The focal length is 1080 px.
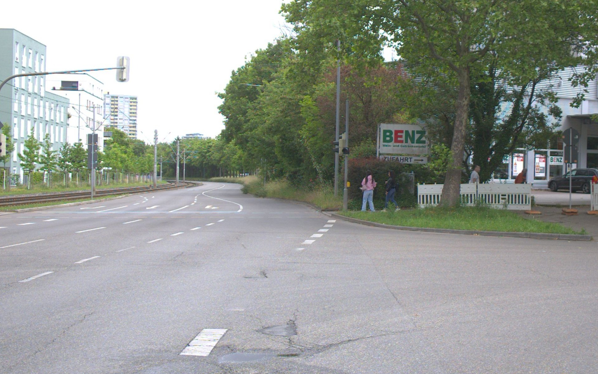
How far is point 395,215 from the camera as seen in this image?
36.1 metres

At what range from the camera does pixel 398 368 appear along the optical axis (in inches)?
333

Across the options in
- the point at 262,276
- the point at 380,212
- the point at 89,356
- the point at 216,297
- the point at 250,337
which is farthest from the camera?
the point at 380,212

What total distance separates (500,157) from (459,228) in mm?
14300

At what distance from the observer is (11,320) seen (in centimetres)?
1104

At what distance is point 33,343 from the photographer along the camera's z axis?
9.46 m

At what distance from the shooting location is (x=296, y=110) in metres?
54.1

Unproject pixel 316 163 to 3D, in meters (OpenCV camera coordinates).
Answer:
(0.96, -1.27, 60.25)

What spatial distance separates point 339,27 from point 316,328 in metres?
22.7

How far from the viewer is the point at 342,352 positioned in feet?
30.2

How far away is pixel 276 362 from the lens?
346 inches

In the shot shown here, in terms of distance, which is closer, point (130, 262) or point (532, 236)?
point (130, 262)

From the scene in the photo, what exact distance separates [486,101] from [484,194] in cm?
501

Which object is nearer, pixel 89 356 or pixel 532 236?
pixel 89 356

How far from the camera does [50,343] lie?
9355mm

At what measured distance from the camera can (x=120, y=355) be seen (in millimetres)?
8852

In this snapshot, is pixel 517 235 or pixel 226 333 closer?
pixel 226 333

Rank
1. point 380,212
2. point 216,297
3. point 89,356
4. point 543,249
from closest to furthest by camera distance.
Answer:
point 89,356, point 216,297, point 543,249, point 380,212

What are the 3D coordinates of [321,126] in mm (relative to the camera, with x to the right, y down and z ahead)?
(1044, -2801, 50110)

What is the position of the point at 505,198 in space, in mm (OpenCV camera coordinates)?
(7443, 405, 38860)

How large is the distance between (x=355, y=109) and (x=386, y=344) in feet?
130

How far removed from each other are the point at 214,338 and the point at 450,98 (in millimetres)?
33739

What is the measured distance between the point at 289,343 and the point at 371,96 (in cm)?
4046
